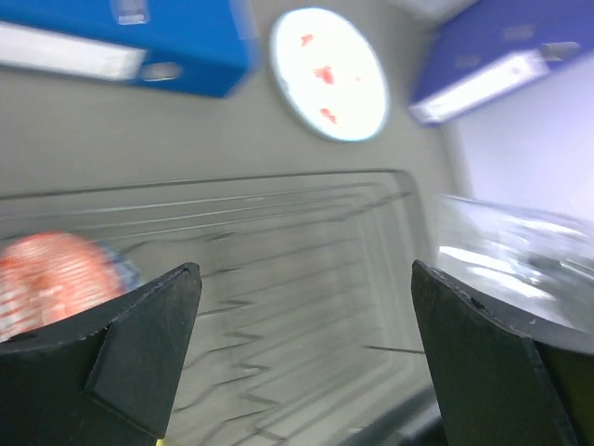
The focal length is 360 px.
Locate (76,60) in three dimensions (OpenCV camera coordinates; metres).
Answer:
(-0.188, -0.136, 0.299)

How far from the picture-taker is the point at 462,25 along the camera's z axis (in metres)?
0.687

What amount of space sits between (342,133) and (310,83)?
0.085 metres

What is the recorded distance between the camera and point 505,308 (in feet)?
0.310

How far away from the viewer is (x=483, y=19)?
64.3 centimetres

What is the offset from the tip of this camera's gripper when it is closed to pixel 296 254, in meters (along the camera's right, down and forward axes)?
(-0.007, 0.019, 0.301)

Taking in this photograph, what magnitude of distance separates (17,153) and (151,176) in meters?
0.106

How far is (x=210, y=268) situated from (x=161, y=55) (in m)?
0.205

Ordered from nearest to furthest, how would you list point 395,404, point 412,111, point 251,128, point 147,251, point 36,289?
point 36,289
point 147,251
point 251,128
point 395,404
point 412,111

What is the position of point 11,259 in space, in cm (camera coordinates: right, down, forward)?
(-18.9, 2.3, 23.3)

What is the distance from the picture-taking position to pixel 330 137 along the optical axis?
0.525 meters

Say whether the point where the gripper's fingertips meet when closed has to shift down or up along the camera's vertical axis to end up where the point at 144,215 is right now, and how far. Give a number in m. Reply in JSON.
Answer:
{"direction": "up", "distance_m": 0.027}

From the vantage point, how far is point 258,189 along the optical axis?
1.423 feet

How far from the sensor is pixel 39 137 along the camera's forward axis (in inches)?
11.98

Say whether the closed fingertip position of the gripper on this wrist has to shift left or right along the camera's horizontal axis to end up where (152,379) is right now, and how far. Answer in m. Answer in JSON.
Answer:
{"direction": "left", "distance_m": 0.044}

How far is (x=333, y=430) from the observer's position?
0.430m

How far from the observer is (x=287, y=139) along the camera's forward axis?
47.7cm

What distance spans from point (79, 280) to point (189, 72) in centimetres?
23.0

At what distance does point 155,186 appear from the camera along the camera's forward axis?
358 mm

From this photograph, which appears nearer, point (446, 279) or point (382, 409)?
point (446, 279)

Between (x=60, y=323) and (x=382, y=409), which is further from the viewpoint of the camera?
(x=382, y=409)

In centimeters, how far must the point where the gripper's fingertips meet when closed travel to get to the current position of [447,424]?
7.3

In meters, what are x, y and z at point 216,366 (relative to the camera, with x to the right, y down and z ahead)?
(-0.085, 0.142, 0.359)

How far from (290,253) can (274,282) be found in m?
0.044

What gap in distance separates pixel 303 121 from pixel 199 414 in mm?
373

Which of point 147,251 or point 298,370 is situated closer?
point 147,251

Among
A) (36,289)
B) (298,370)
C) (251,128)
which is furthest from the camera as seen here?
(251,128)
